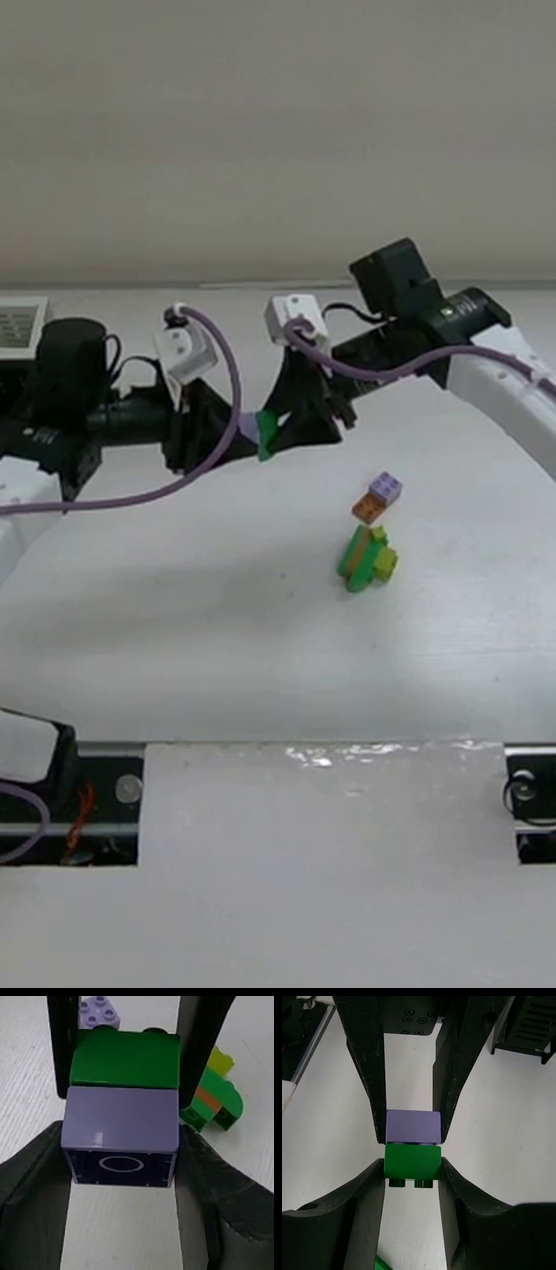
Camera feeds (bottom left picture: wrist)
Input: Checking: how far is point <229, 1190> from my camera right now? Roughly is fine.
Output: 9 cm
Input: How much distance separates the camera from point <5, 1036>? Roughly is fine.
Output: 40 cm
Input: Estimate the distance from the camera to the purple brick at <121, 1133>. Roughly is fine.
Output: 12 cm
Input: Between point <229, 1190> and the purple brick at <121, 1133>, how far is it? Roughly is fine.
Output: 4 cm
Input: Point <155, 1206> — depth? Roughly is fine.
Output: 37 cm
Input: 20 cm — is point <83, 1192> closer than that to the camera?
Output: No
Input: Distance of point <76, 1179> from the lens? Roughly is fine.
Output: 14 cm
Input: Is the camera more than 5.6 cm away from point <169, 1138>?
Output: Yes
